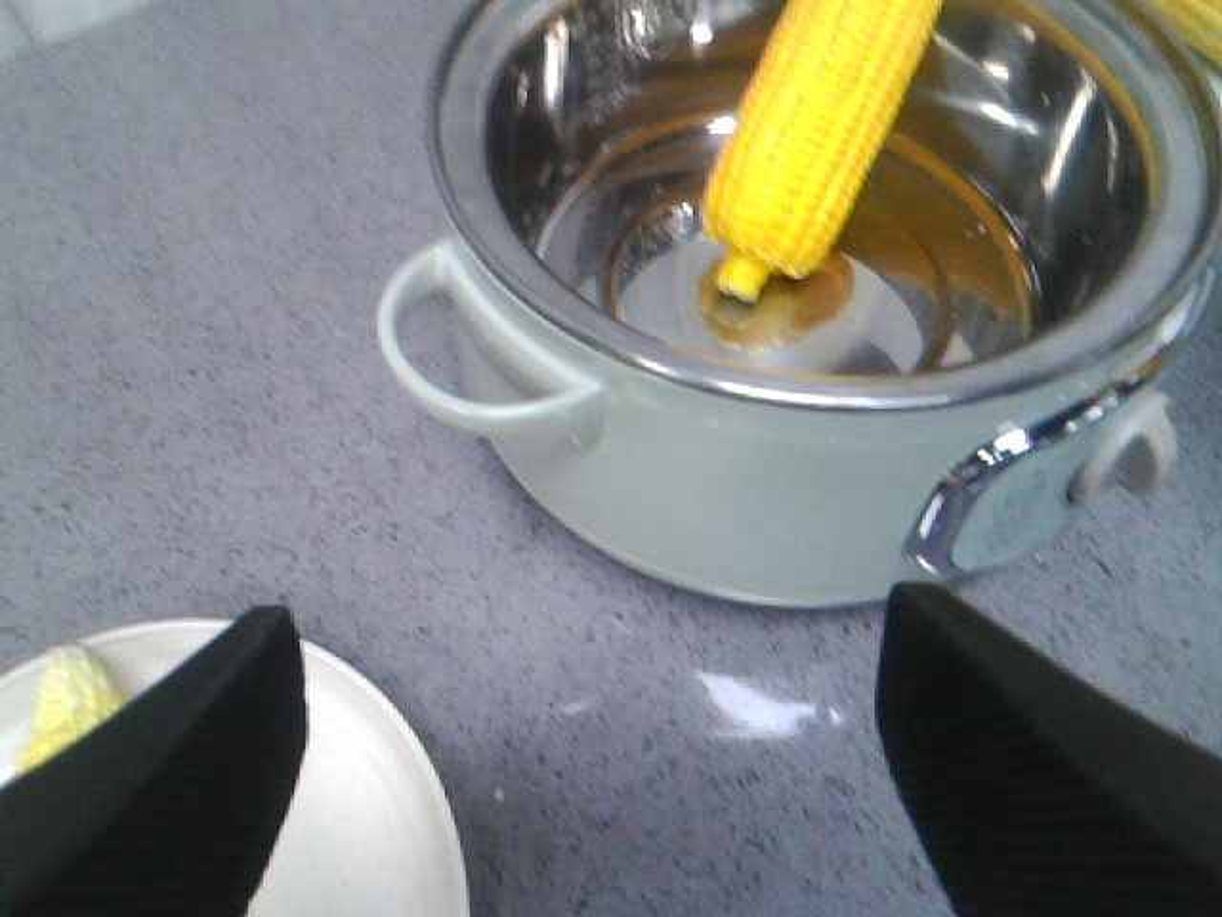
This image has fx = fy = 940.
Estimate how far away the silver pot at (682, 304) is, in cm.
24.9
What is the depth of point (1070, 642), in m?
0.308
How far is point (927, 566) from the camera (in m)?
0.296
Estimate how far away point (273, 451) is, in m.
0.370
